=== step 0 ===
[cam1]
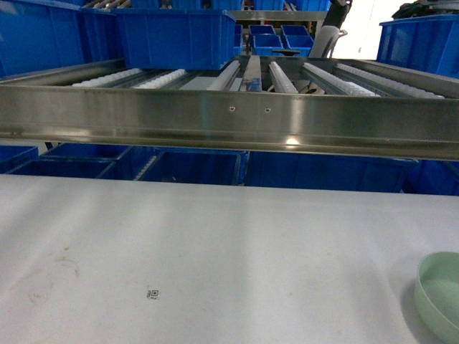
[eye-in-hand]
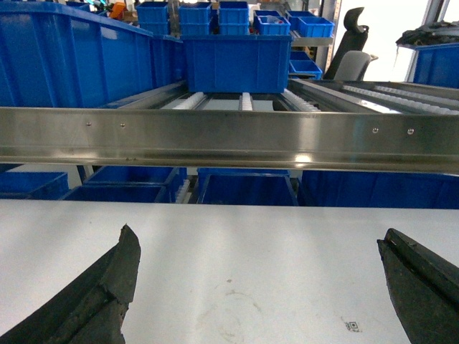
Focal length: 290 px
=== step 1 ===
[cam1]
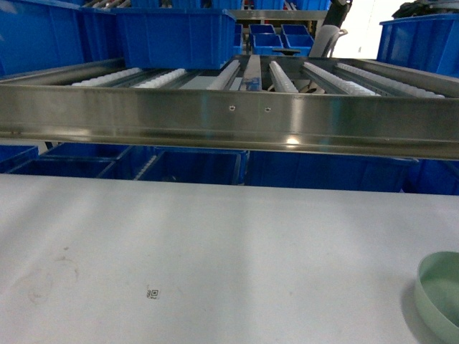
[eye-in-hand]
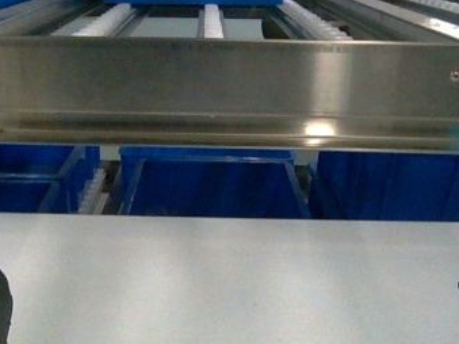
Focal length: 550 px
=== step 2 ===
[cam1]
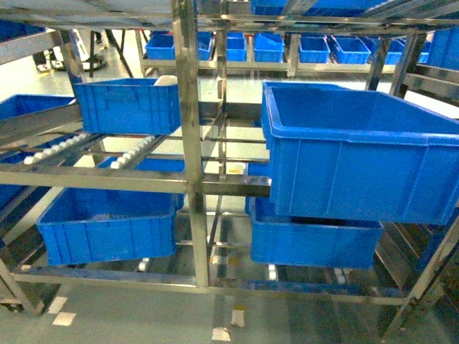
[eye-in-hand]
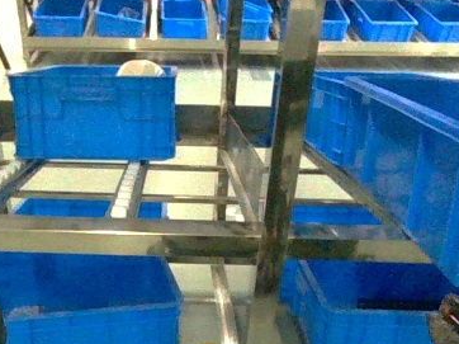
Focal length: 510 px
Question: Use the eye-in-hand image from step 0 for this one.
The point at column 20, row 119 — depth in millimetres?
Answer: Approx. 473 millimeters

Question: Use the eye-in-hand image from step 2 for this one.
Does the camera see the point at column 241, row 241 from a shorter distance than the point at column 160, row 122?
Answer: Yes

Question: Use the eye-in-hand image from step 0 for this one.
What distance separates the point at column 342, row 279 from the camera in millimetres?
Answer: Approx. 406 millimeters

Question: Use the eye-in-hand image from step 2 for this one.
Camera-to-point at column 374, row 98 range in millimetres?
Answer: Approx. 819 millimeters

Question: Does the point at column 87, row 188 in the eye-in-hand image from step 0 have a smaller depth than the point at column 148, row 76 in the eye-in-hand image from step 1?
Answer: No

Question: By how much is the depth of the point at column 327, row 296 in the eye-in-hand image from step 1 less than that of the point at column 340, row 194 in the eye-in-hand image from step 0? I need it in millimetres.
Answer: 391 millimeters

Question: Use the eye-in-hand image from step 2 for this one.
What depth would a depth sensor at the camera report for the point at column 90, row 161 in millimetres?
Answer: Approx. 1053 millimeters

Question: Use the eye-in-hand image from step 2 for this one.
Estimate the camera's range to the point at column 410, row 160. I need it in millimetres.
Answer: Approx. 711 millimeters

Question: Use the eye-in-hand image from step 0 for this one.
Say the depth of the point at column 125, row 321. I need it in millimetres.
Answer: Approx. 344 millimeters

